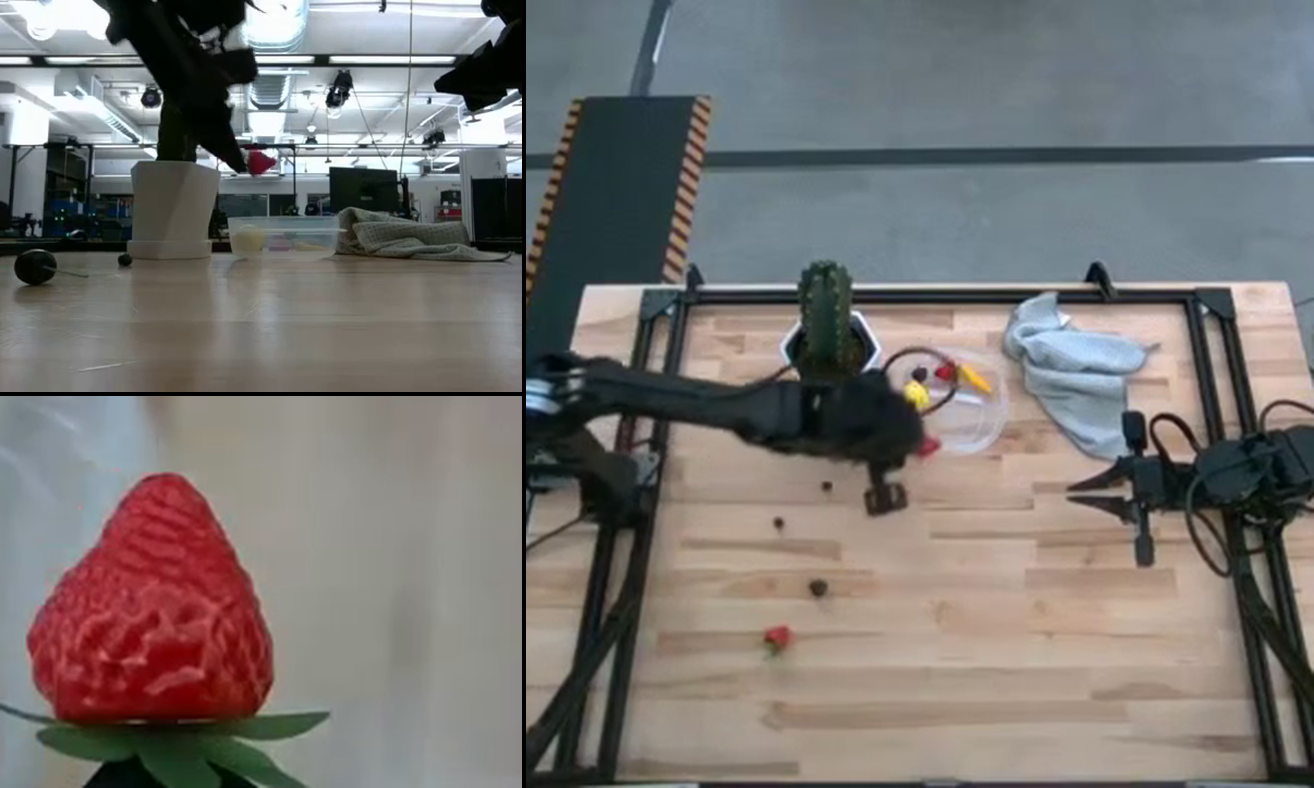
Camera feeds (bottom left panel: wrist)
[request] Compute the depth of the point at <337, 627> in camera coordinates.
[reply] 10.0 inches
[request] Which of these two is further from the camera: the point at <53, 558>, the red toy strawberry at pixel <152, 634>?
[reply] the point at <53, 558>
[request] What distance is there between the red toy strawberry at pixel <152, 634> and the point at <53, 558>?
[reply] 5.5 inches
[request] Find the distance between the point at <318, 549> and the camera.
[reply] 10.3 inches
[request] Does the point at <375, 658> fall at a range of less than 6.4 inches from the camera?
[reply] no
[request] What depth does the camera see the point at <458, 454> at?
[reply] 10.9 inches
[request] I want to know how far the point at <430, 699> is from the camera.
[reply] 9.9 inches
